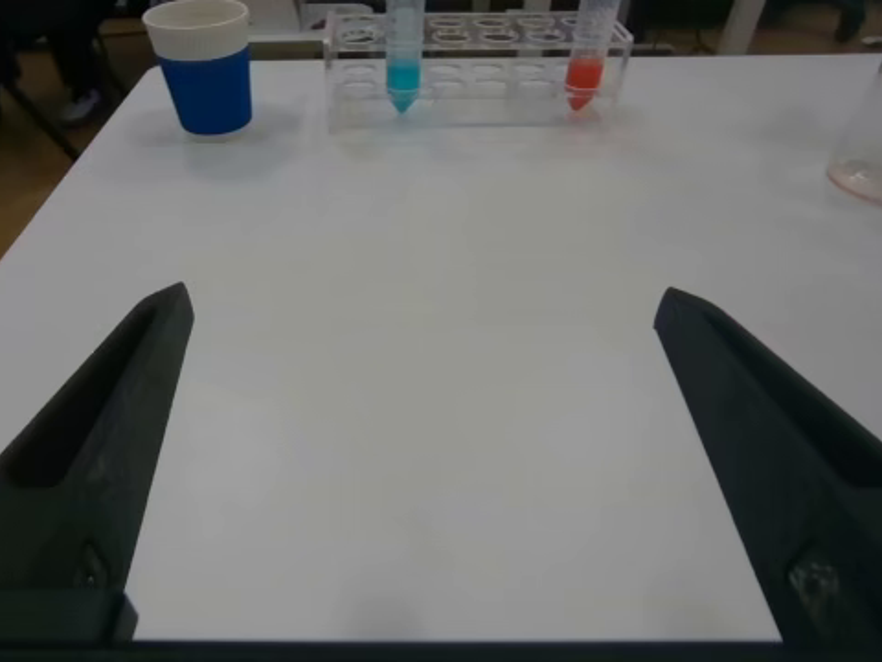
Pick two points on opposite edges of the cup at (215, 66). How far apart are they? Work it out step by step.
Real span ~ 6.4 cm
Edges: (162, 69), (249, 65)
Span in pixels = sqrt((249 - 162)**2 + (69 - 65)**2) = 87 px
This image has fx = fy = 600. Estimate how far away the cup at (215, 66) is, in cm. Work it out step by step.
Distance from the camera = focal length * real span / span in pixels = 600 * 6.4 / 87 = 44.1 cm
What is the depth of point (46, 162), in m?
1.945
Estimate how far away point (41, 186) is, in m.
1.838
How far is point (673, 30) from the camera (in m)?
2.875
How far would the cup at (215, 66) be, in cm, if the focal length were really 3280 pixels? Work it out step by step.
Distance from the camera = focal length * real span / span in pixels = 3280 * 6.4 / 87 = 241.3 cm
